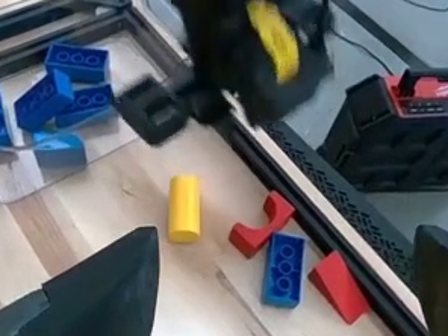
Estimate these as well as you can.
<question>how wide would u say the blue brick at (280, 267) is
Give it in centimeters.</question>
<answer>Around 3 centimeters, I'd say.</answer>
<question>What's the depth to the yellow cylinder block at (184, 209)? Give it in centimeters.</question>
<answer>Its depth is about 46 centimeters.</answer>
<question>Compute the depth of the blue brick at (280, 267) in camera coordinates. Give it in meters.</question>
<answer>The depth is 0.46 meters.</answer>
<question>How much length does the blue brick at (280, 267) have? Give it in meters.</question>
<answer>0.07 meters end to end.</answer>
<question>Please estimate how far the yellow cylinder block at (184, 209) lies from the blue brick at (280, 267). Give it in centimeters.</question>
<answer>I get 11 centimeters.</answer>
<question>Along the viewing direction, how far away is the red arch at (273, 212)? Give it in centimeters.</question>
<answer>49 centimeters, roughly.</answer>
